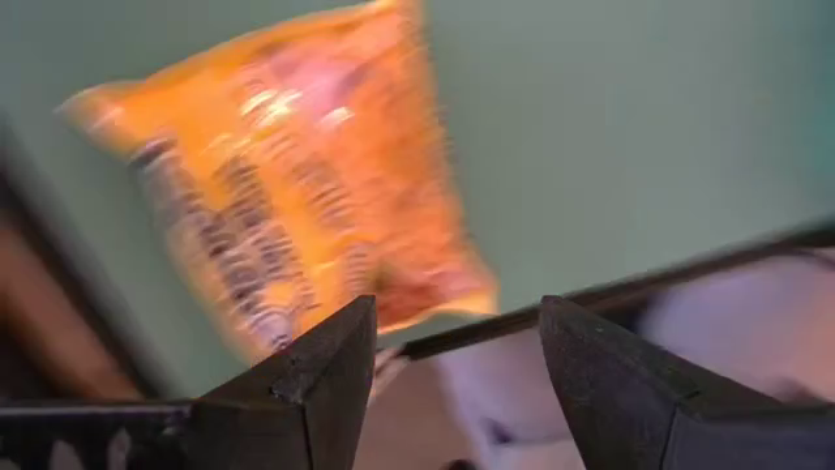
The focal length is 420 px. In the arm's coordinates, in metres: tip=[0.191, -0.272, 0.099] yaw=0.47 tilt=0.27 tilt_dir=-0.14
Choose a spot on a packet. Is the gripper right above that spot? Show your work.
Packet: at (279, 135)
Where the gripper would land: (397, 183)
Gap right in the image ≈ -0.047 m
Gap up in the image ≈ 0.025 m
Image right, in the arm's axes = (cos(yaw), sin(yaw)) = (cos(0.47), sin(0.47)) = (0.892, 0.453)
Image up, in the arm's axes = (-sin(yaw), cos(yaw)) = (-0.453, 0.892)
Move = gap right · image right + gap up · image up = -0.047 · (0.892, 0.453) + 0.025 · (-0.453, 0.892) = (-0.053, 0.001) m
Goal = tip + move = (0.191, -0.272) + (-0.053, 0.001) = (0.138, -0.271) m
Length of the move = √((-0.053)² + 0.001²) = 0.053 m
Lined up (within 0.02 m)? 0.053 ≥ 0.02, so no
